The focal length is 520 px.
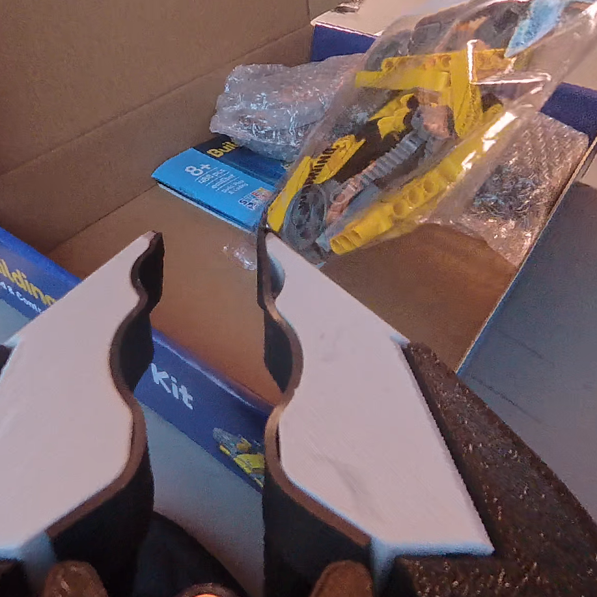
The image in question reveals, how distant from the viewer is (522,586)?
0.212 ft

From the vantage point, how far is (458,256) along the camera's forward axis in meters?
0.320

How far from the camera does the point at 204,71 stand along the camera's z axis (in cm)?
34.2

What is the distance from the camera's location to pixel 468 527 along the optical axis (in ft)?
0.230

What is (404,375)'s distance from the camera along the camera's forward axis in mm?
93

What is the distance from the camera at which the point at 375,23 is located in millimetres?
596

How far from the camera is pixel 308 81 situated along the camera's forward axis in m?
0.345

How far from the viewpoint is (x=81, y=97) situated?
27.3 cm

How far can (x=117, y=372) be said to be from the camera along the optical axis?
0.087 metres
